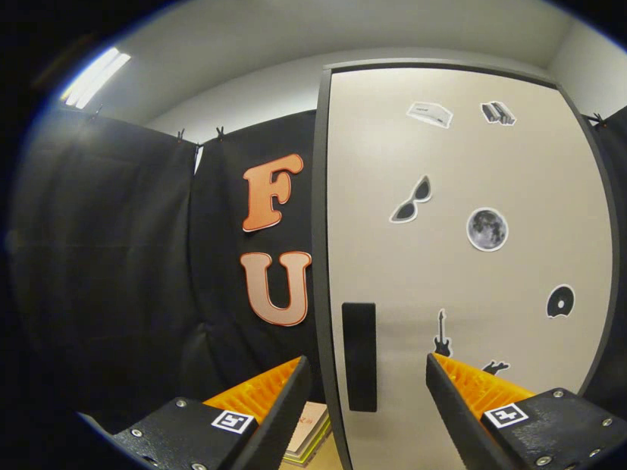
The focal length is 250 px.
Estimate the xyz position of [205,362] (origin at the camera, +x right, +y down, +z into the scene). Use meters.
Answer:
(-0.500, 0.594, 0.857)

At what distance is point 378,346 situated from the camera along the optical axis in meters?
0.216

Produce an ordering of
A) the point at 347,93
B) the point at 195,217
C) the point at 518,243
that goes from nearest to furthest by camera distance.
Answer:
1. the point at 518,243
2. the point at 347,93
3. the point at 195,217

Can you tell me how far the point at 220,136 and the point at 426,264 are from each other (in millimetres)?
1321

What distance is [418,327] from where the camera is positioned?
20.5 centimetres

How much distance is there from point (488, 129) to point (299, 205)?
0.720 metres

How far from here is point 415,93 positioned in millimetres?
234

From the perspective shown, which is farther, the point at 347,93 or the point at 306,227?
the point at 306,227

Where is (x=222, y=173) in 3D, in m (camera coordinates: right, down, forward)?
(-0.439, -0.331, 1.090)

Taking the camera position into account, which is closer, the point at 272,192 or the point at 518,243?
the point at 518,243

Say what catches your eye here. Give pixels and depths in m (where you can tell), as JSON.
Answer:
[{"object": "bright strip light", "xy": [94, 77]}, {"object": "disc", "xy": [560, 301], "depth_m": 0.147}, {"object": "shoe cabinet", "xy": [471, 277], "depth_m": 0.192}, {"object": "guitar", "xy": [441, 339], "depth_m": 0.194}, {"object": "moon", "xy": [487, 229], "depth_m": 0.192}, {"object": "tall black handle", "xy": [358, 356], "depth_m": 0.221}]

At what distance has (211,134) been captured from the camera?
4.295ft

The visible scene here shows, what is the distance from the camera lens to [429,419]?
0.589 ft

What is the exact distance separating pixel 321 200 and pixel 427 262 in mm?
129

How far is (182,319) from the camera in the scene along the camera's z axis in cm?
87.6

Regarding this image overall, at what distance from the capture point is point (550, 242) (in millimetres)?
162

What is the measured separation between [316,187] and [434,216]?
0.127m

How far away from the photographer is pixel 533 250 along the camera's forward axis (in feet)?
0.556
